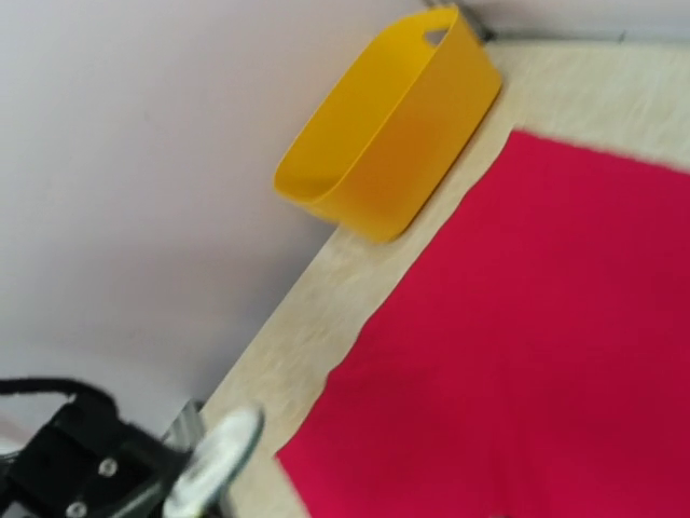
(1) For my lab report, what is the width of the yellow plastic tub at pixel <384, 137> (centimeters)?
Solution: 28.7
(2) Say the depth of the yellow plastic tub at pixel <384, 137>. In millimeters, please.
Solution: 596
